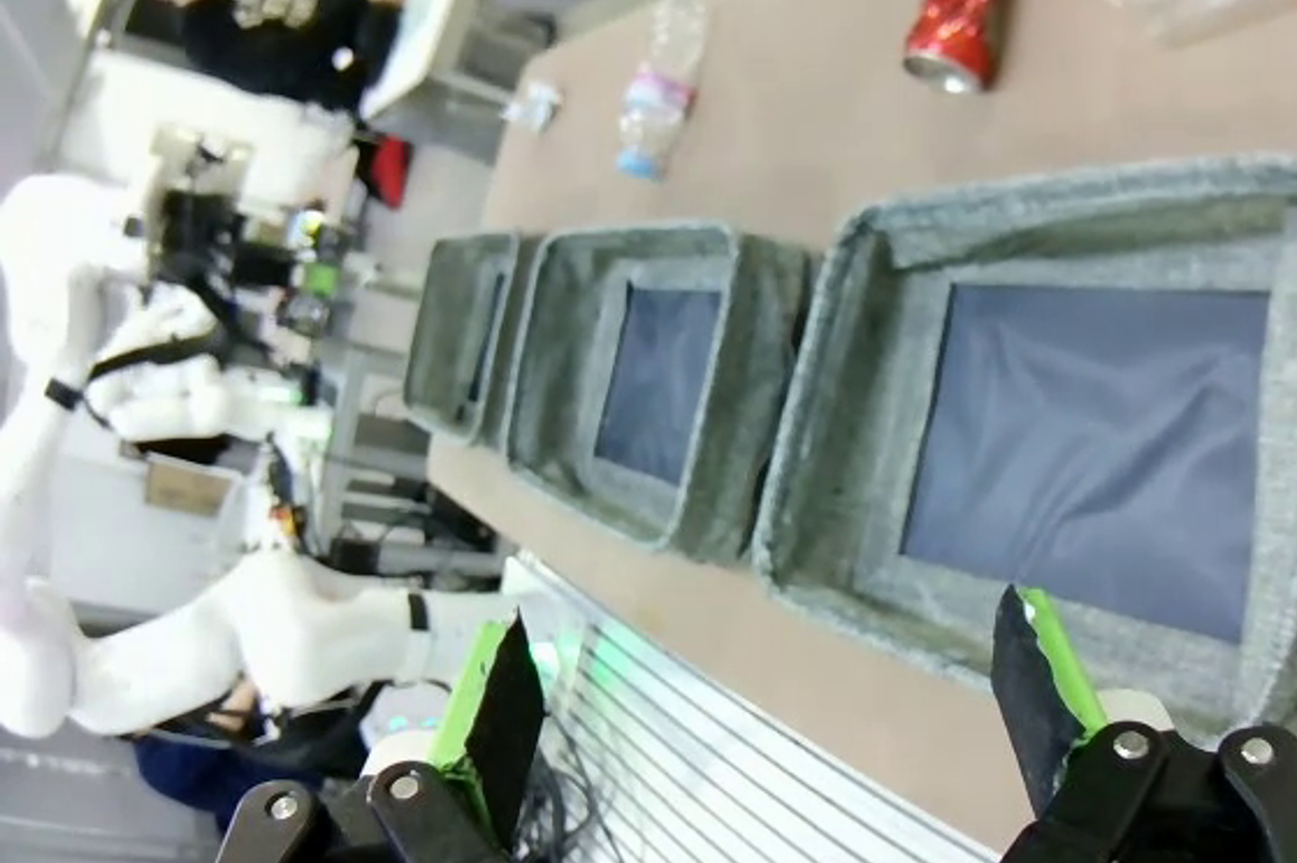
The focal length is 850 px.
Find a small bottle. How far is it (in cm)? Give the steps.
Location: (657, 98)
Opposite edges: (636, 76), (693, 97)
Apparent span = √((693 − 636)² + (97 − 76)²) = 61 px
Real span ≈ 5.5 cm
Distance = focal length × real span / apparent span = 850 × 5.5 / 61 = 76.6 cm
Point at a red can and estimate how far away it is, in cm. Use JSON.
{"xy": [952, 52], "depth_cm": 45.8}
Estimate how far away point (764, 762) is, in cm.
72.8
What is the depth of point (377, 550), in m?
2.362
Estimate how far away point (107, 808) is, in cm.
231.4
